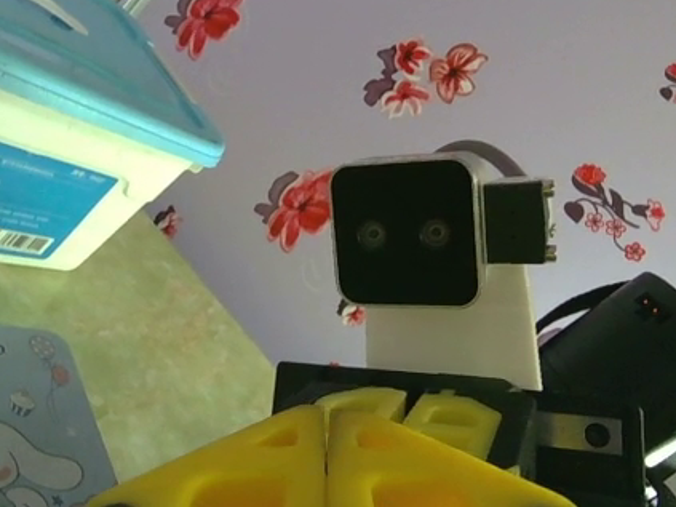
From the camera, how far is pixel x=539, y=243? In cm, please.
Roughly 17.5 cm.
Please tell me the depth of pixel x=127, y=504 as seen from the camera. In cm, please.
Roughly 6.5 cm.
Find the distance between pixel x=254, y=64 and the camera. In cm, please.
Roughly 77.9 cm.
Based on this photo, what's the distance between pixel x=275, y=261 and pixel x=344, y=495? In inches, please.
Roughly 28.7 in.
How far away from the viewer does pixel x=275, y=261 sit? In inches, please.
Roughly 31.2 in.
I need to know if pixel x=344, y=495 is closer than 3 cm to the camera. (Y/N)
N.
